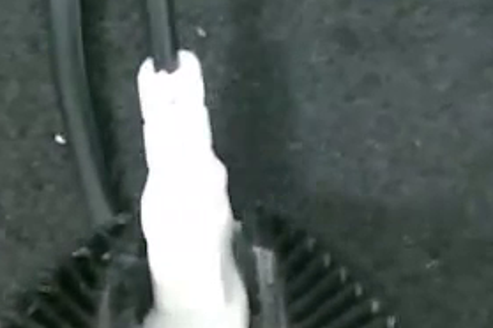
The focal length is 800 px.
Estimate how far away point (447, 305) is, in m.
0.144
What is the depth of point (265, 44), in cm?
12.3
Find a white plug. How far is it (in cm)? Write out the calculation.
Location: (184, 149)
Edge pixels: (142, 225), (232, 221)
Size in the image = sqrt((232 - 142)**2 + (225 - 221)**2) = 90 px
True size ~ 1.4 cm
Depth = focal length * true size / size in the image = 800 * 1.4 / 90 = 12.4 cm
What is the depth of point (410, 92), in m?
0.127
